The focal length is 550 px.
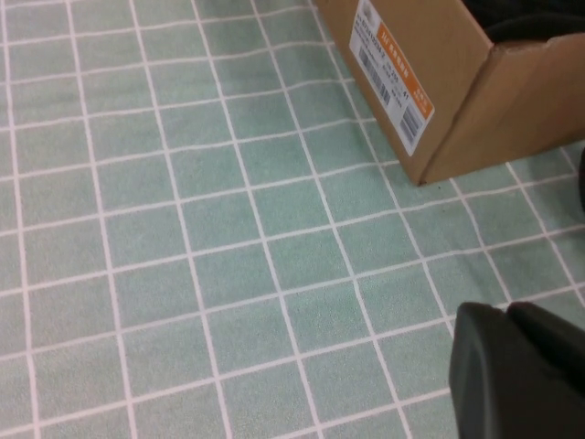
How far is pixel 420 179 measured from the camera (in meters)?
0.369

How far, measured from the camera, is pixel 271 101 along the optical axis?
402 mm

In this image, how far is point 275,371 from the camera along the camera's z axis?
311 mm

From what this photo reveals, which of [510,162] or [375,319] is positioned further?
[510,162]

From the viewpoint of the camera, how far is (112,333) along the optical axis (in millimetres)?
314

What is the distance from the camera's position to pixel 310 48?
0.429m

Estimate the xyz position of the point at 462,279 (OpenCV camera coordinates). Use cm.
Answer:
(10.9, 3.3, 34.8)

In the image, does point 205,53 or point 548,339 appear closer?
point 548,339

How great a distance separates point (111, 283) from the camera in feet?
1.073

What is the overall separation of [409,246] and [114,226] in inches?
7.36

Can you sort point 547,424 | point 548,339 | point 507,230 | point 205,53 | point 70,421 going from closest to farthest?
1. point 547,424
2. point 548,339
3. point 70,421
4. point 507,230
5. point 205,53

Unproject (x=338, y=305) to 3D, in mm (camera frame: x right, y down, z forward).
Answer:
(30, 47, 333)

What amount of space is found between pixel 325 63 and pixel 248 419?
265 mm

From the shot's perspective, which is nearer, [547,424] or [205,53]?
[547,424]

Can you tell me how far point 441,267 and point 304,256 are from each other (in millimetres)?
87

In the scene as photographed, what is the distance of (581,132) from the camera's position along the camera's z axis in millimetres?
394

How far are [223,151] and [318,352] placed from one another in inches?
5.94

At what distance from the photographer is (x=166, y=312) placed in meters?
0.322

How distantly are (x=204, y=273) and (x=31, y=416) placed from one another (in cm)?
11.7

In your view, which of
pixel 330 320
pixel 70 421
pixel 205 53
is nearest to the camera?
pixel 70 421

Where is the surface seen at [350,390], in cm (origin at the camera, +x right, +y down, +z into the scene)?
(3.4, 9.2, 31.0)

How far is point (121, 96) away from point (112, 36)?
5.9cm

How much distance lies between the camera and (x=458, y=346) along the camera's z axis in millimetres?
116
